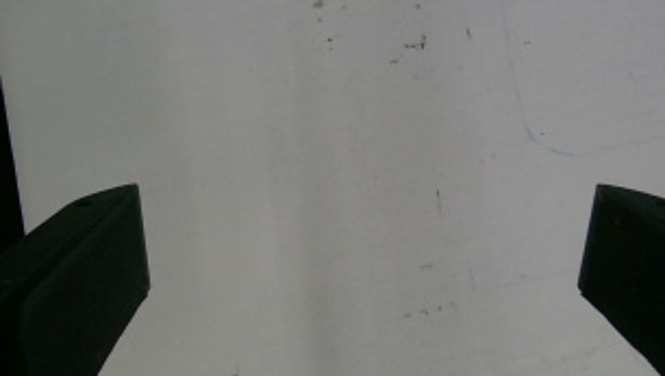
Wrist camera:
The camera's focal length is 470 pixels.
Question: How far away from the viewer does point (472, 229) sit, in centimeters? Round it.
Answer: approx. 30 centimeters

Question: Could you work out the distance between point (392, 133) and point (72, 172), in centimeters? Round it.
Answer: approx. 19 centimeters

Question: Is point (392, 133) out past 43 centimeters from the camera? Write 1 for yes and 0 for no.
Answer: 0

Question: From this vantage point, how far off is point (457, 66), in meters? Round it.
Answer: approx. 0.29 meters

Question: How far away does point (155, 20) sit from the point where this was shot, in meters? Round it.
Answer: approx. 0.27 meters

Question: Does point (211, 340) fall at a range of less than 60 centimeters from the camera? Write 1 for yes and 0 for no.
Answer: 1

